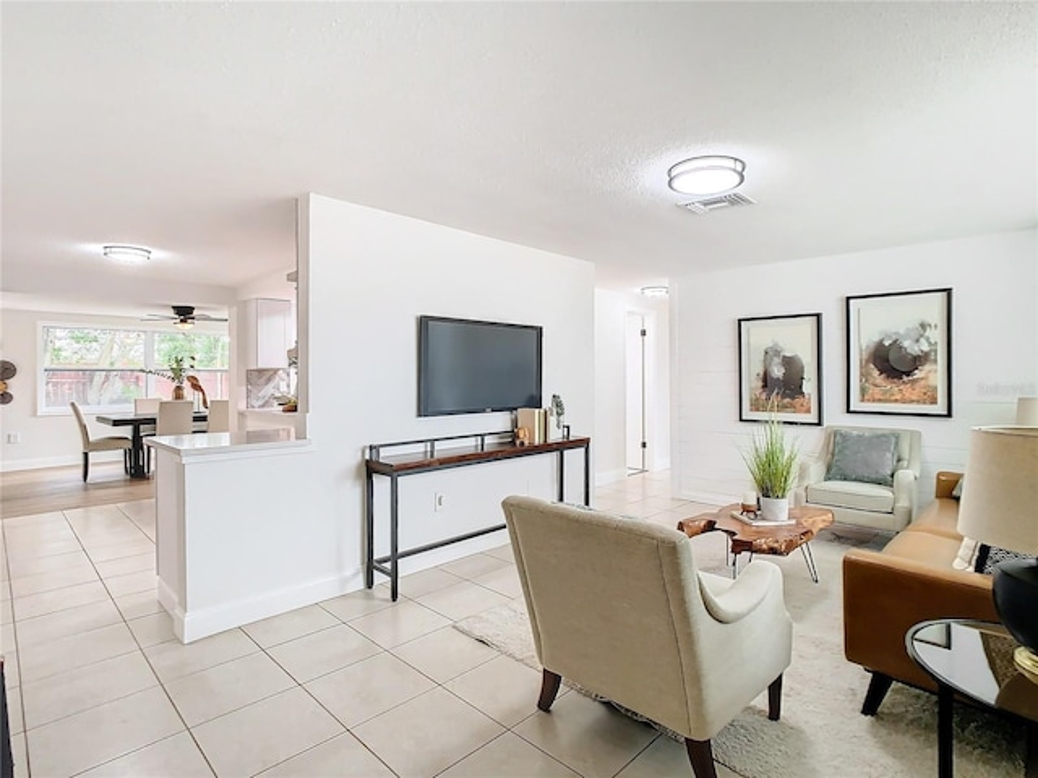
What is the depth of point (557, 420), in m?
4.637
